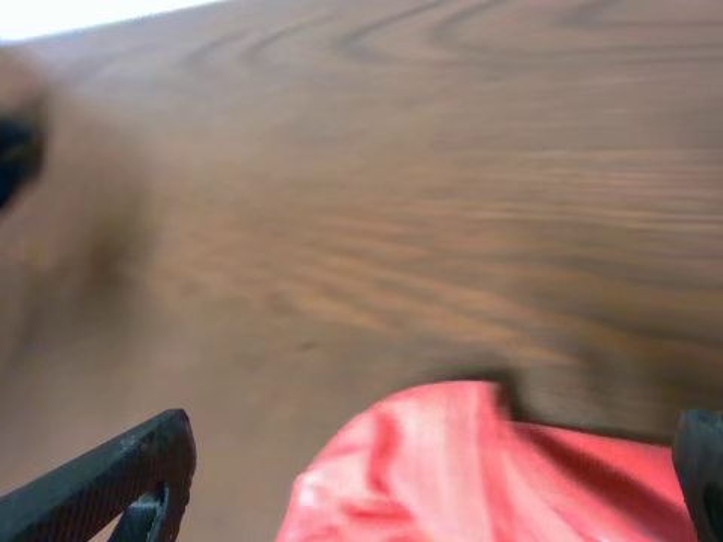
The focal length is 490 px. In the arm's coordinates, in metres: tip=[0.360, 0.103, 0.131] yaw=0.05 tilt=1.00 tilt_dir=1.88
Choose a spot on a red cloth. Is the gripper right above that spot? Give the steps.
Red cloth: at (436, 471)
Spot straight below the gripper: (540, 501)
Gap right in the image ≈ -0.043 m
Gap up in the image ≈ 0.012 m
Image right, in the arm's axes = (cos(yaw), sin(yaw)) = (cos(0.05), sin(0.05)) = (0.999, 0.050)
Image up, in the arm's axes = (-sin(yaw), cos(yaw)) = (-0.050, 0.999)
Move = gap right × image right + gap up × image up = -0.043 × (0.999, 0.050) + 0.012 × (-0.050, 0.999) = (-0.044, 0.010) m
Goal = tip + move = (0.360, 0.103) + (-0.044, 0.010) = (0.316, 0.113) m
Length of the move = √((-0.044)² + 0.010²) = 0.045 m
Lined up (within 0.02 m)? 0.045 ≥ 0.02, so no
